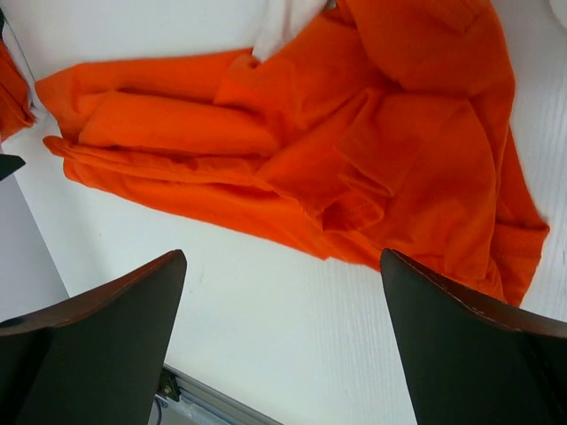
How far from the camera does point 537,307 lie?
24.4 cm

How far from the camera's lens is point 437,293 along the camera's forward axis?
95mm

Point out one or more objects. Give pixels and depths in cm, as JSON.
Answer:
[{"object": "shirt", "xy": [354, 133], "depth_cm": 20.6}]

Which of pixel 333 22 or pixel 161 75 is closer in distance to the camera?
pixel 333 22

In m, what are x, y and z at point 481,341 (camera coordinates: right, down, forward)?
(0.043, 0.027, 0.074)

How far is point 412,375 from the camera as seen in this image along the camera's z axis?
115mm

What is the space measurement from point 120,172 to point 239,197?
7.60 inches

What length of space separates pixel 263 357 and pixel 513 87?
0.401 m

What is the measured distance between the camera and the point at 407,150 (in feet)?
0.671

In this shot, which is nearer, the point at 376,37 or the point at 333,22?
the point at 376,37

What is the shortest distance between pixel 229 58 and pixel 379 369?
1.085 ft

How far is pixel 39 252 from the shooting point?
2.592 ft

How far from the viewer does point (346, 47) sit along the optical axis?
223mm

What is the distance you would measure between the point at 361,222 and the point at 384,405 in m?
0.238

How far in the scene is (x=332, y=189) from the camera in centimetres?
25.2

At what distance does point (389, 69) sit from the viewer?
0.679 ft

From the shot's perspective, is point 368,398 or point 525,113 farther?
point 368,398

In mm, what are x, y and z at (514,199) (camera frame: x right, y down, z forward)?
(147, -11, 219)
